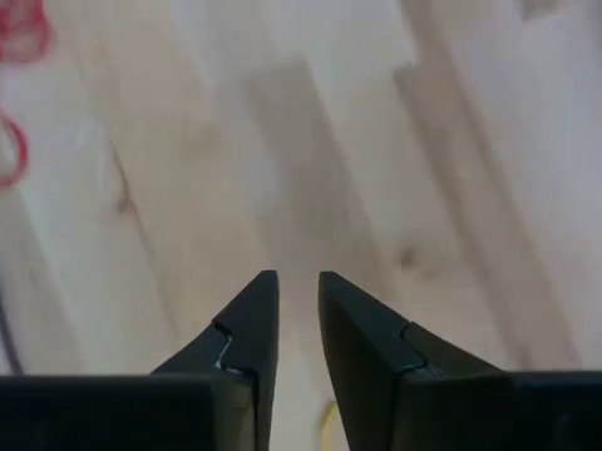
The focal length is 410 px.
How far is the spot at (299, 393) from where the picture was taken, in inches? 6.7
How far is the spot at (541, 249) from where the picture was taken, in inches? 6.7
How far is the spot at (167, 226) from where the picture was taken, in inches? 6.6
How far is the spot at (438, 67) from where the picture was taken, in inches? 6.6
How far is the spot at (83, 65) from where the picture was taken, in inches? 6.4
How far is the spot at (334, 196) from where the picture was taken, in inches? 6.6
